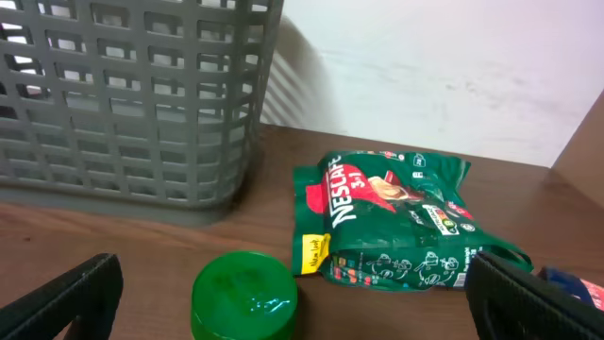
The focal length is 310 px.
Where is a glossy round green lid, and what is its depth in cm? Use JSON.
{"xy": [243, 301], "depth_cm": 18.3}
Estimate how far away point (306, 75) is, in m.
0.58
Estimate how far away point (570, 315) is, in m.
0.06
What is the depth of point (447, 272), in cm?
28.6
